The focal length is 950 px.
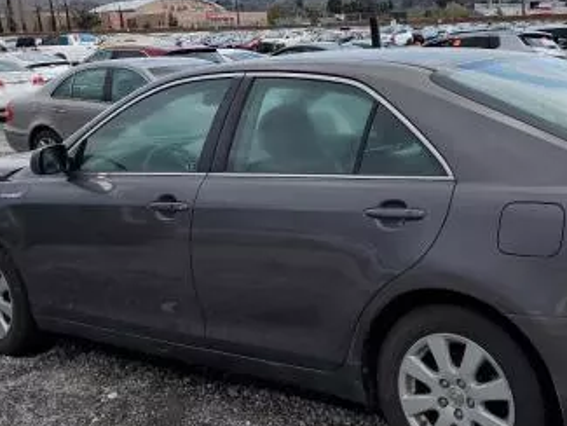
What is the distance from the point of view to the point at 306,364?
376 cm

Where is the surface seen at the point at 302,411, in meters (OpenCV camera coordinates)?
(0.09, 0.89, 4.27)

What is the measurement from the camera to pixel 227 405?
14.4 feet

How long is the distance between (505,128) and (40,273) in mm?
2582

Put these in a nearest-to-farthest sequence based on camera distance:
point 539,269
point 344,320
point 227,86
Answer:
point 539,269, point 344,320, point 227,86

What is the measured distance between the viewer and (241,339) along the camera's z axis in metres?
3.96

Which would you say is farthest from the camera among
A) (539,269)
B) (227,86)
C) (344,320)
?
(227,86)

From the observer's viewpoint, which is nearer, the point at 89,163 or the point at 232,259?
the point at 232,259

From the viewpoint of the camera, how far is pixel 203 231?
401 centimetres

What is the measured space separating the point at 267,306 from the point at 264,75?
988 mm

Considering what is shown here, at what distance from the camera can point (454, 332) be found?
3.25 metres

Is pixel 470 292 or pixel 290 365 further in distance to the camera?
pixel 290 365

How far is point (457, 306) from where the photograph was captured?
3.25 meters

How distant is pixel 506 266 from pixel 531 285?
0.35 ft

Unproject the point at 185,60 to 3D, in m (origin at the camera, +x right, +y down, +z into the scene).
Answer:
(-1.41, -2.22, 14.16)

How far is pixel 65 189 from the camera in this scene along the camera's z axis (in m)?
4.72

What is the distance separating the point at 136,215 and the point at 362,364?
1.31m

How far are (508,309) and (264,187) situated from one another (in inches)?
47.5

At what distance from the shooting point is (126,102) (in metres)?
4.69

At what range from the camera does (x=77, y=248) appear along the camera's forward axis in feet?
15.1

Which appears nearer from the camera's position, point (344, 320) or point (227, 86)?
point (344, 320)

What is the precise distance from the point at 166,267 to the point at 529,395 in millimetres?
1745

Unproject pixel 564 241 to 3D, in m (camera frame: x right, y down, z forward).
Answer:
(0.89, 0.09, 2.97)
